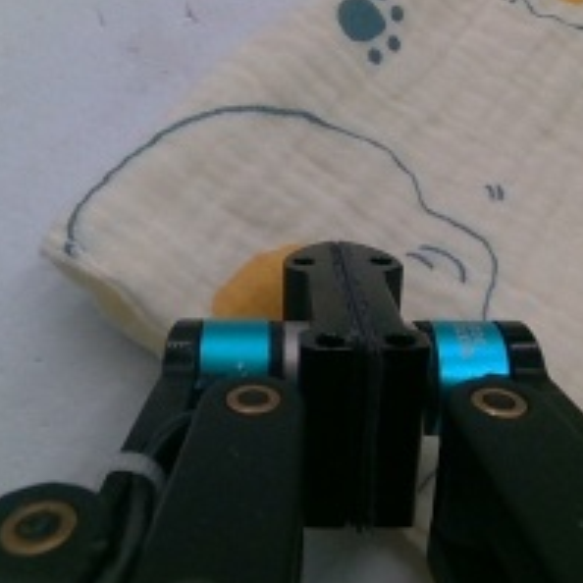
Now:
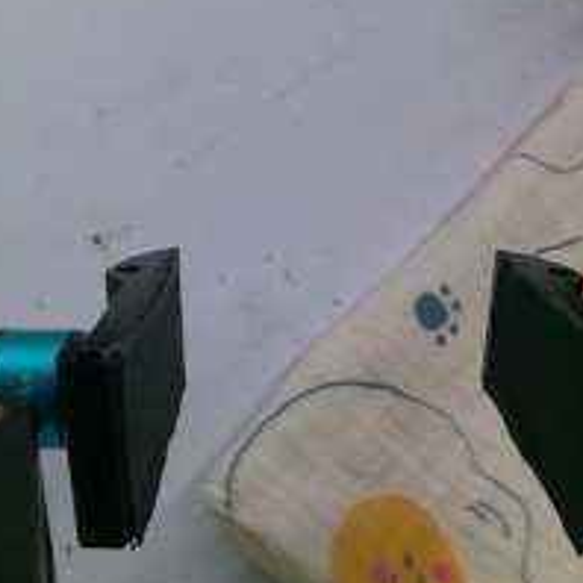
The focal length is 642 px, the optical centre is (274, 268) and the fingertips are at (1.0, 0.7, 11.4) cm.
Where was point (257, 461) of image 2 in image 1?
[114, 201]
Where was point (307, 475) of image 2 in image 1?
[185, 223]
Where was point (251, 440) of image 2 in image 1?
[109, 177]
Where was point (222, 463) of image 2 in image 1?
[67, 206]
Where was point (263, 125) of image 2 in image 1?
out of view
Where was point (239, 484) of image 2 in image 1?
[86, 225]
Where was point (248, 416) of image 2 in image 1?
[119, 165]
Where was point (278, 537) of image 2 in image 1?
[134, 285]
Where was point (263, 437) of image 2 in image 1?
[125, 173]
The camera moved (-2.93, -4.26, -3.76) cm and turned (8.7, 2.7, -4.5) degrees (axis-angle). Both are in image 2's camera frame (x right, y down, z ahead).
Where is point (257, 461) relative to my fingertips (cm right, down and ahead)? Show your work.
Match in image 1: (114, 201)
Lens distortion: small
Without the rotation = (114, 201) rotated by (-8.7, -2.7, 4.5) degrees = (84, 285)
Shift in y = 285 − 461 = -176 px
Pixels from centre = 285 − 268 = 17 px
Depth = (focal length × move down − pixels from centre × move ahead) / shift = (642 × (-4.26) − 17 × (-3.76)) / (-176) = (-2734.92 − (-63.92)) / (-176) = -2671 / (-176) = 15.2 cm
Right of the camera = (x − centre x) × depth / focal length = (257 − 274) × 15.2 / 642 = -0.4 cm
Down from the camera = (y − centre y) × depth / focal length = (461 − 268) × 15.2 / 642 = 4.6 cm
Offset = (right, down, depth) − fingertips = (-0.4, 4.6, 15.2) − (1.0, 0.7, 11.4) = (-1.4, 3.9, 3.8) cm
If I closed now, would that point be between the fingertips? no
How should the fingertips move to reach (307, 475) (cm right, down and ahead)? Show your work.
Match in image 1: (185, 223)
Lens distortion: small
Without the rotation = (185, 223) rotated by (-8.7, -2.7, 4.5) degrees = (154, 313)
Shift in y = 313 − 475 = -162 px
Pixels from centre = 313 − 268 = 45 px
Depth = (focal length × move down − pixels from centre × move ahead) / shift = (642 × (-4.26) − 45 × (-3.76)) / (-162) = (-2734.92 − (-169.2)) / (-162) = -2565.72 / (-162) = 15.8 cm
Right of the camera = (x − centre x) × depth / focal length = (307 − 274) × 15.8 / 642 = 0.8 cm
Down from the camera = (y − centre y) × depth / focal length = (475 − 268) × 15.8 / 642 = 5.1 cm
Offset = (right, down, depth) − fingertips = (0.8, 5.1, 15.8) − (1.0, 0.7, 11.4) = (-0.2, 4.4, 4.4) cm
If I closed now, would that point be between the fingertips? no
